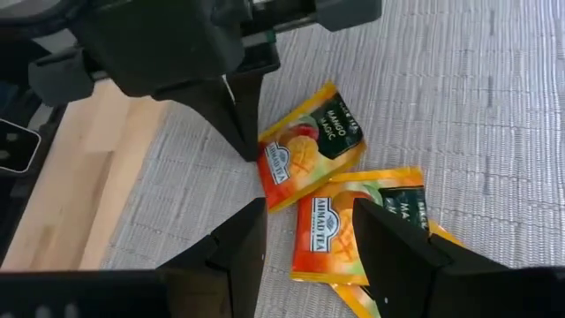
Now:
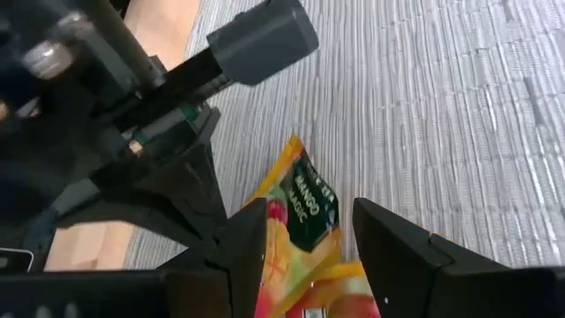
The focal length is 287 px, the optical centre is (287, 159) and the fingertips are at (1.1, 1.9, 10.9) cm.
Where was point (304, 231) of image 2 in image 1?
[331, 145]
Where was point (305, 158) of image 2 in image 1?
[339, 98]
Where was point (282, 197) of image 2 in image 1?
[312, 123]
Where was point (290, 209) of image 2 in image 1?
[320, 131]
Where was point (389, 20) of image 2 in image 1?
[411, 11]
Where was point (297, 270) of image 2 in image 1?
[319, 170]
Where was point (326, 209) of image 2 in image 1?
[351, 133]
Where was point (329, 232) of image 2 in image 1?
[350, 148]
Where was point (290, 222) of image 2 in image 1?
[319, 138]
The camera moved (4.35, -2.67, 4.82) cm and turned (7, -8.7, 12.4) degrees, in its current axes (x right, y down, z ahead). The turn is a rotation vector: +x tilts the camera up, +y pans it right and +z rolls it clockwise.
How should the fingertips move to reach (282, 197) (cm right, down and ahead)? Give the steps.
In image 1: (312, 123)
Lens distortion: small
Corrected for the turn = (312, 123) rotated by (-7, 8.7, -12.4) degrees = (351, 148)
Disparity in x = 351 - 282 = 69 px
Pixels from centre = 351 - 287 = 64 px
Depth = (focal length · move right - pixels from centre · move ahead) / disparity = (287 · 4.35 - 64 · 4.82) / 69 = (1248.45 - 308.48) / 69 = 939.97 / 69 = 13.6 cm
Right of the camera = (x - centre x) · depth / focal length = (282 - 287) · 13.6 / 287 = -0.2 cm
Down from the camera = (y - centre y) · depth / focal length = (197 - 159) · 13.6 / 287 = 1.8 cm
Offset = (right, down, depth) - fingertips = (-0.2, 1.8, 13.6) - (1.1, 1.9, 10.9) = (-1.3, -0.1, 2.7) cm
Would closing now pinch that exact spot? no
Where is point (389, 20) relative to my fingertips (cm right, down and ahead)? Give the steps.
In image 1: (411, 11)
Lens distortion: small
Corrected for the turn = (411, 11) rotated by (-7, 8.7, -12.4) degrees = (424, 17)
Disparity in x = 424 - 389 = 35 px
Pixels from centre = 424 - 287 = 137 px
Depth = (focal length · move right - pixels from centre · move ahead) / disparity = (287 · 4.35 - 137 · 4.82) / 35 = (1248.45 - 660.34) / 35 = 588.11 / 35 = 16.8 cm
Right of the camera = (x - centre x) · depth / focal length = (389 - 287) · 16.8 / 287 = 6.0 cm
Down from the camera = (y - centre y) · depth / focal length = (20 - 159) · 16.8 / 287 = -8.1 cm
Offset = (right, down, depth) - fingertips = (6.0, -8.1, 16.8) - (1.1, 1.9, 10.9) = (4.9, -10.0, 5.9) cm
Would closing now pinch that exact spot? no
